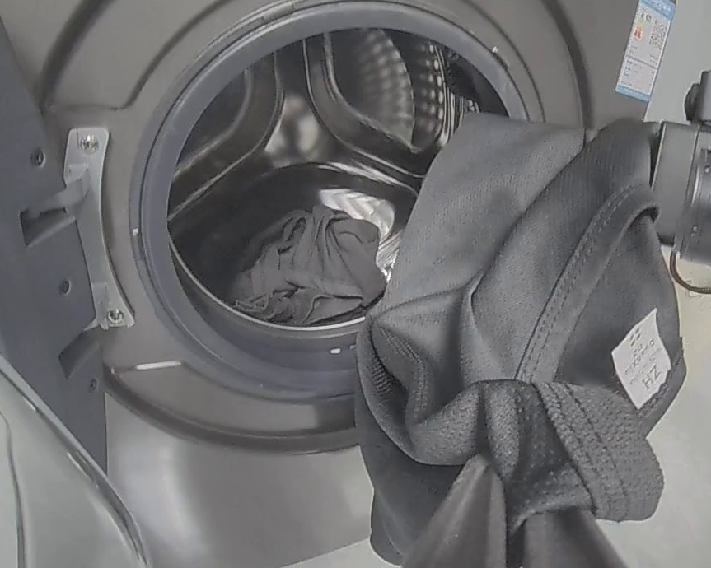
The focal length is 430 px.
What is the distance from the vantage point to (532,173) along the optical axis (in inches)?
6.45

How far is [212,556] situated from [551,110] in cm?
59.4

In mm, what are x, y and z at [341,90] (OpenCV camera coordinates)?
(-29, -258, 554)

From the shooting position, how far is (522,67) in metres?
0.304

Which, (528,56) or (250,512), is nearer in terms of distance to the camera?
(528,56)

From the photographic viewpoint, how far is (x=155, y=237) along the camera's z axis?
283mm

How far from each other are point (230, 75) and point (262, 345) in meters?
0.243

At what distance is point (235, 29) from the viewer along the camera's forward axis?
0.233m

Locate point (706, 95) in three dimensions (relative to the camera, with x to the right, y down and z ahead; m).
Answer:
(0.158, -0.088, 0.140)

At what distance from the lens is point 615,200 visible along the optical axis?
0.126 m

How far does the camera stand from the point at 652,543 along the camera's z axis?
0.523 metres

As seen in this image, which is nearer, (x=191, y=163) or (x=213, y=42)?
(x=213, y=42)

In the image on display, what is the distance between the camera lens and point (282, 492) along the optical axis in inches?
17.66

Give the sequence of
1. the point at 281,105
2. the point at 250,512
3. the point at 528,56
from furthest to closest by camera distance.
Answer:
the point at 281,105 > the point at 250,512 > the point at 528,56

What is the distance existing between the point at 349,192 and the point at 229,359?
0.353m

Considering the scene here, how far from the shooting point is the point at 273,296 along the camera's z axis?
0.517 meters

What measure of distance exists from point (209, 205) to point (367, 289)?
23.9cm

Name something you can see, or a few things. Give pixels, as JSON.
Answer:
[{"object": "white label", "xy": [643, 362]}]
